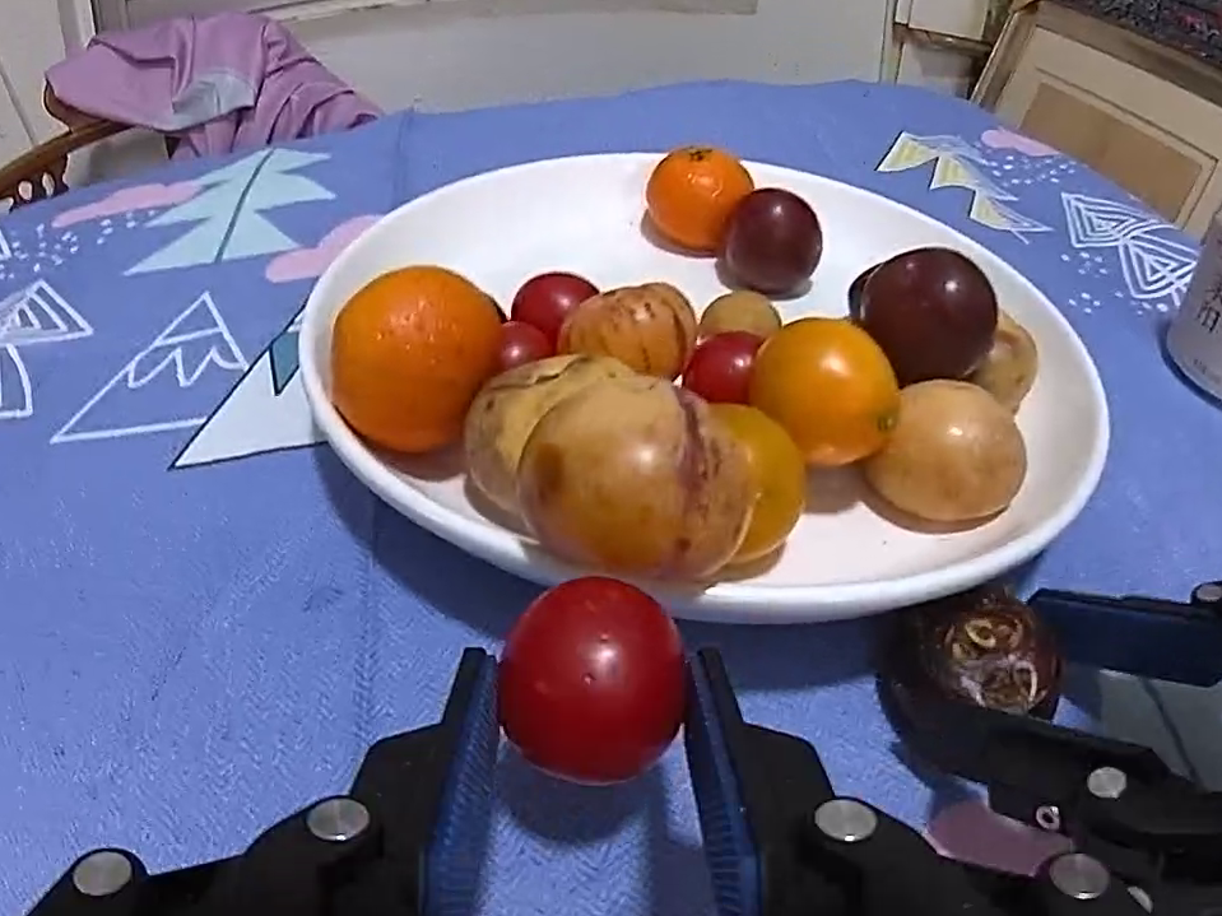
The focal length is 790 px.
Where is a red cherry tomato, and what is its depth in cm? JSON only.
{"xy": [589, 661], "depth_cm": 11.3}
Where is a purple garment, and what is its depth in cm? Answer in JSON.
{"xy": [221, 80], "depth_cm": 79.9}
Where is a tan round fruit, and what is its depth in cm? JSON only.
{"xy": [951, 460], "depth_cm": 18.4}
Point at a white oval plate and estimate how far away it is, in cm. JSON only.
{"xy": [511, 224], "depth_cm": 30.7}
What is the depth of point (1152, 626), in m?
0.139
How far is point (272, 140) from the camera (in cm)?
83.5
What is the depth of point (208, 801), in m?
0.148
